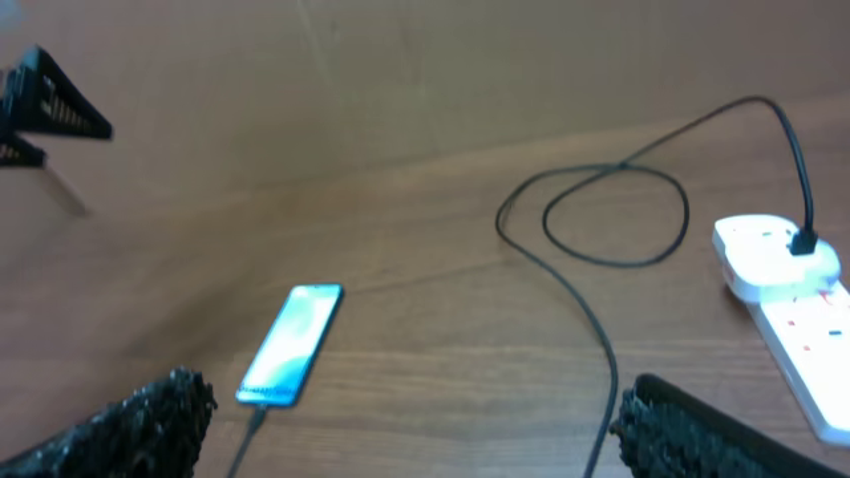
claw tip to the phone near (275,377) distance: 0.41m
claw tip to the white plug near (768,276) distance: 0.36m
